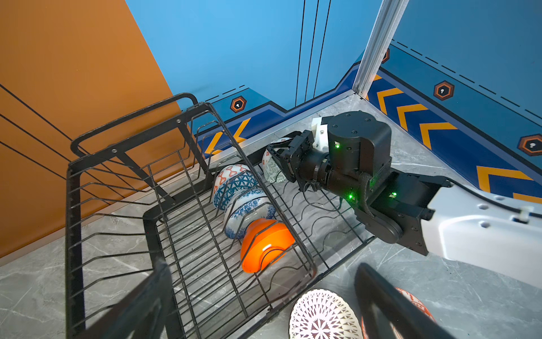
Let me know the depth of the pale green bowl at pixel (271, 169).
A: 20.4 centimeters
B: 42.4 centimeters
B
So how far is the blue geometric bowl at pixel (235, 188) from the pale green bowl at pixel (271, 169)?
A: 9.6 centimeters
B: 17.7 centimeters
A
Which of these two is further from the camera: the surface at (122, 158), the surface at (45, 308)?
A: the surface at (122, 158)
B: the surface at (45, 308)
B
What is the depth value of the blue geometric bowl at pixel (235, 188)?
A: 37.0 centimeters
B: 62.9 centimeters
C: 106.9 centimeters
A
What's the extra depth of the surface at (107, 269) beyond the plain orange bowl at pixel (267, 243)?
A: 8.0 centimeters
B: 5.5 centimeters
C: 11.7 centimeters
A
